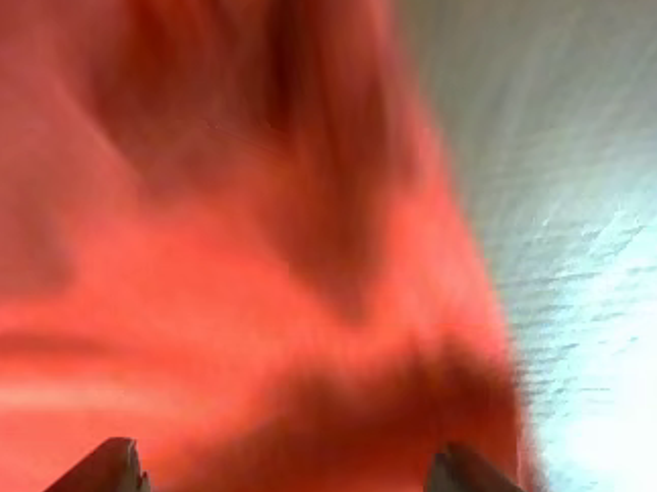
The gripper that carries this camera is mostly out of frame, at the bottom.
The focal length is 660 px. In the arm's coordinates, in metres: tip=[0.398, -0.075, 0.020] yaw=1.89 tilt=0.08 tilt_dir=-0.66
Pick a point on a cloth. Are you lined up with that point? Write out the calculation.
Cloth: at (51, 220)
Spot straight below the gripper: (294, 341)
Offset right in the image ≈ -0.043 m
Offset up in the image ≈ 0.023 m
Image right, in the arm's axes = (cos(yaw), sin(yaw)) = (cos(1.89), sin(1.89)) = (-0.314, 0.949)
Image up, in the arm's axes = (-sin(yaw), cos(yaw)) = (-0.949, -0.314)
Move = offset right × image right + offset up × image up = -0.043 × (-0.314, 0.949) + 0.023 × (-0.949, -0.314) = (-0.008, -0.048) m
Target = tip + move = (0.398, -0.075) + (-0.008, -0.048) = (0.390, -0.123) m
Length of the move = √((-0.008)² + (-0.048)²) = 0.049 m
Lined up (within 0.02 m)? 0.049 ≥ 0.02, so no
